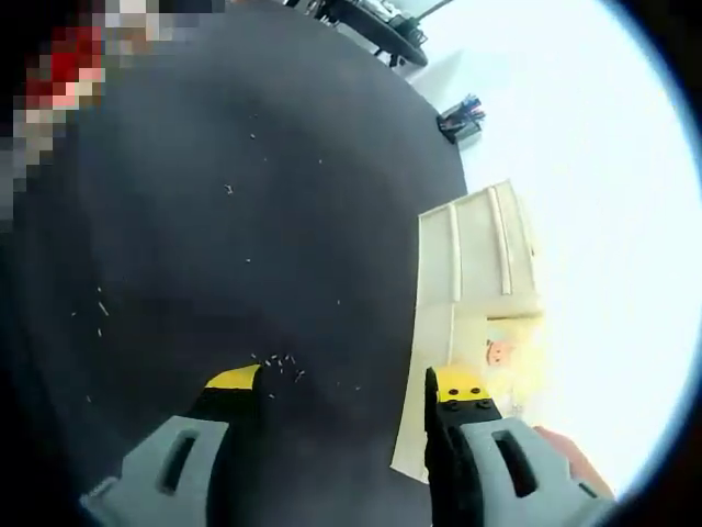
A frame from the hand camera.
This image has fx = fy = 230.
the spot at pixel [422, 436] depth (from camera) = 191mm
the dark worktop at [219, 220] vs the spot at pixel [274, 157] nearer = the dark worktop at [219, 220]
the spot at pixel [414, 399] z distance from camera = 224mm
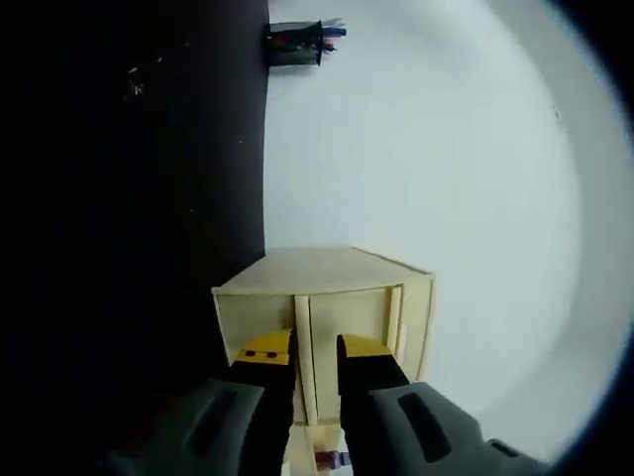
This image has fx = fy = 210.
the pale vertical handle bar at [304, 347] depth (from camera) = 118mm
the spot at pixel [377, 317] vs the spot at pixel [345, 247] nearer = the spot at pixel [377, 317]
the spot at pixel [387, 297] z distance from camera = 122mm
